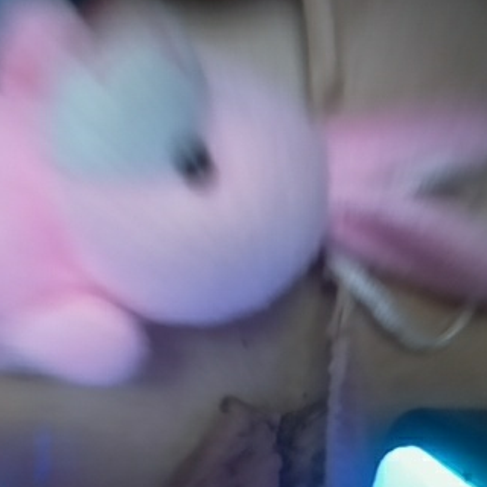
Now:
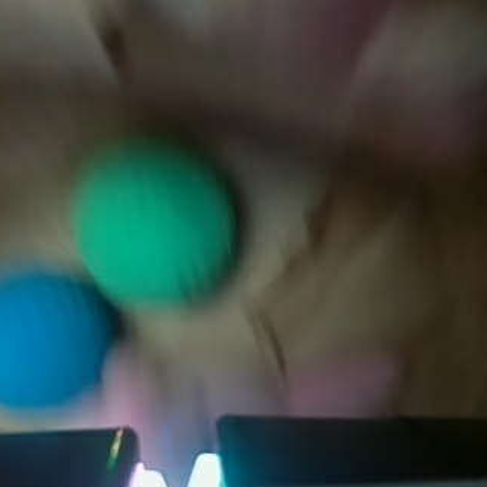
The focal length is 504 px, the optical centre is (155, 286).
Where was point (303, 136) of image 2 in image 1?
out of view
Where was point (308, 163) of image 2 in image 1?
out of view
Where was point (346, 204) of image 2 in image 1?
out of view
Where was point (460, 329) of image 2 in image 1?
out of view
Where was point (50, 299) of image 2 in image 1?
out of view
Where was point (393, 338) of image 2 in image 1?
out of view
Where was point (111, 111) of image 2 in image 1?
out of view
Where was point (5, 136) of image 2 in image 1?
out of view
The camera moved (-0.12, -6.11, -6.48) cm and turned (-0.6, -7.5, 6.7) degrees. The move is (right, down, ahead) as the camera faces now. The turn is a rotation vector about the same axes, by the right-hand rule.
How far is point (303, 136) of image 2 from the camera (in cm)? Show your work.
Match in image 1: out of view, so can't triangulate
Estimated depth ~ 13.1 cm
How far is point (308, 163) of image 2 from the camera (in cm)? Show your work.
Match in image 1: out of view, so can't triangulate
Estimated depth ~ 13.2 cm
